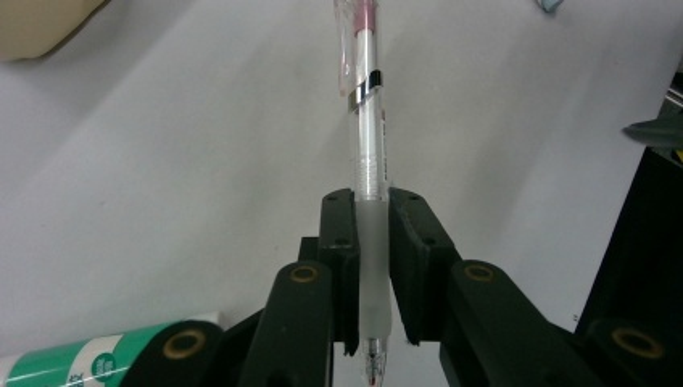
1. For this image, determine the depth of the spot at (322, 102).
Maybe 18.5 cm.
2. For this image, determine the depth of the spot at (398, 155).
Maybe 18.3 cm.
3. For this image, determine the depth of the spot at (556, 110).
Maybe 20.1 cm.
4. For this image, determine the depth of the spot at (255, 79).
Maybe 18.4 cm.
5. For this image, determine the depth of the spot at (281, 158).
Maybe 17.5 cm.
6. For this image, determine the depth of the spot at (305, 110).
Maybe 18.3 cm.
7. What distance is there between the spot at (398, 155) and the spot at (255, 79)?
Estimated: 8.5 cm.
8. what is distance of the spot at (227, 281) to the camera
Roughly 15.9 cm.
